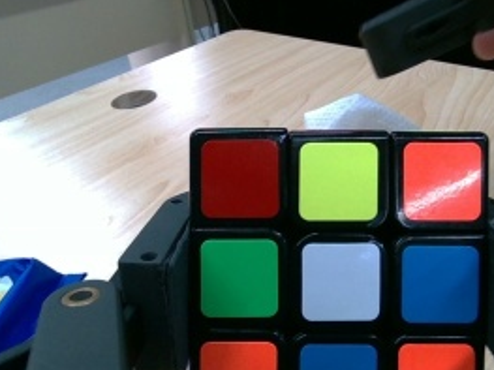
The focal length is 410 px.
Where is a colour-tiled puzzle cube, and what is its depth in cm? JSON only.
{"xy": [339, 226], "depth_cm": 8.1}
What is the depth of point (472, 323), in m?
0.080
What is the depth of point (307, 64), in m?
0.485
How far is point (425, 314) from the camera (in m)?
0.081
